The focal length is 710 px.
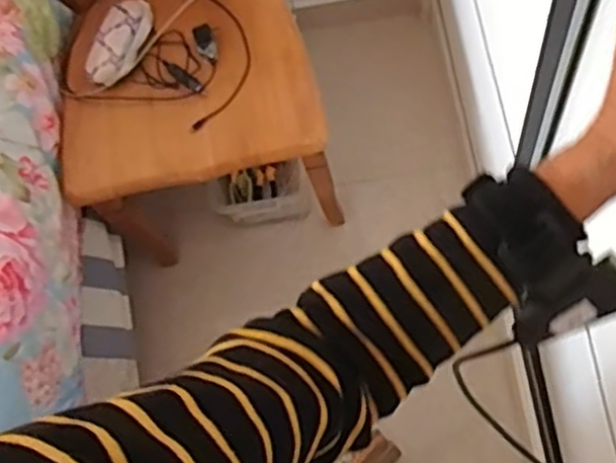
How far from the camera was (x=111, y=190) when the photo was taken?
1.19m

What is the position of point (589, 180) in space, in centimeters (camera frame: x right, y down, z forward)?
(14.6, -2.6, 35.2)

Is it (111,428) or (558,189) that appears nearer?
(111,428)

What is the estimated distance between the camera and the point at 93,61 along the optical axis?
125.2 centimetres

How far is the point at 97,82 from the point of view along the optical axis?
1.25 metres

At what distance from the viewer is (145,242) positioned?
1529 millimetres

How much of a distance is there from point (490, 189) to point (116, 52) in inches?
39.63

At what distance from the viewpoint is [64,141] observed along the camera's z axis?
48.25 inches

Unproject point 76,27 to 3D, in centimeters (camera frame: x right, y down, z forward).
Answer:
(-40.6, -36.5, 132.2)

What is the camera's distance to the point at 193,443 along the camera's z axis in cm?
27.5

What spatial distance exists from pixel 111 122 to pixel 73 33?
20.9cm

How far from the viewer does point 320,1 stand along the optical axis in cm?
161.2

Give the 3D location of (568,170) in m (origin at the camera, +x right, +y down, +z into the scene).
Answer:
(0.135, -0.031, 0.353)

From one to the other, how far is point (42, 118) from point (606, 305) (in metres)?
1.04

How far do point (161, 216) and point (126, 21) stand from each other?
0.42 m

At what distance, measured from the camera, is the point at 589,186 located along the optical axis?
354mm

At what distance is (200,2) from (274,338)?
1027 millimetres

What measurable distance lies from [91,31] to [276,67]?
342 mm

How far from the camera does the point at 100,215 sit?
1347 millimetres

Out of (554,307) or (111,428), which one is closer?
(111,428)
